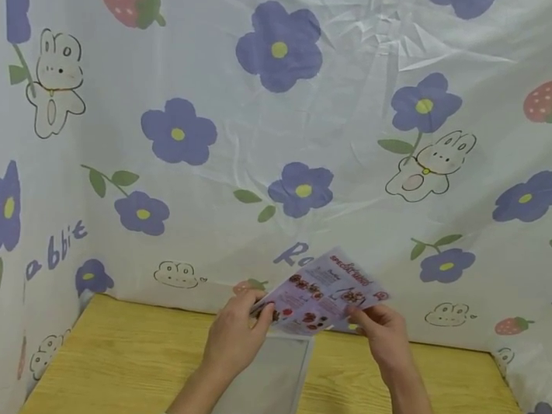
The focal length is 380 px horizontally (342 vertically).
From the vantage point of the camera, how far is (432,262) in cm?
76.0

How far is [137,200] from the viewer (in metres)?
0.699

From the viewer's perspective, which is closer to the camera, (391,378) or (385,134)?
(391,378)

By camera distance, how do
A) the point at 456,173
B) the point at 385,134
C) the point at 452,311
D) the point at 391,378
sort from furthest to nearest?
the point at 452,311 > the point at 456,173 > the point at 385,134 > the point at 391,378

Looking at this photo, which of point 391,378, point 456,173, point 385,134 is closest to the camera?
point 391,378

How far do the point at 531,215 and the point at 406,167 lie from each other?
0.269 m

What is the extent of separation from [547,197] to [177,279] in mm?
730

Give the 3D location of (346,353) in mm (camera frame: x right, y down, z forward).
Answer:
(163, 377, 855)

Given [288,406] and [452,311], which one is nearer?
[288,406]

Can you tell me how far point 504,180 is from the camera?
65.4cm

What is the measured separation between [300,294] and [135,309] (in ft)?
1.571

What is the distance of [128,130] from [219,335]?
382 millimetres

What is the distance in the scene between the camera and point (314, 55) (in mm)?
535

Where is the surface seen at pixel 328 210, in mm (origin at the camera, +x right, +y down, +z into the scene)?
(96, 8, 692)

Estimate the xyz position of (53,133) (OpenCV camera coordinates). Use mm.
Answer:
(-334, -121, 587)

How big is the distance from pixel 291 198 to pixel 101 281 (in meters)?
0.493

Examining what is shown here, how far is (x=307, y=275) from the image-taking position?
1.847 ft

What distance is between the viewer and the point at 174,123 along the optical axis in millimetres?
605

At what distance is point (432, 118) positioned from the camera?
56.9 centimetres

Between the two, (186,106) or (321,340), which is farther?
(321,340)

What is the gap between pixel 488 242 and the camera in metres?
0.732

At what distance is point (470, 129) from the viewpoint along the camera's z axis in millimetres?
609

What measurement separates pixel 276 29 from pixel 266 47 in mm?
29
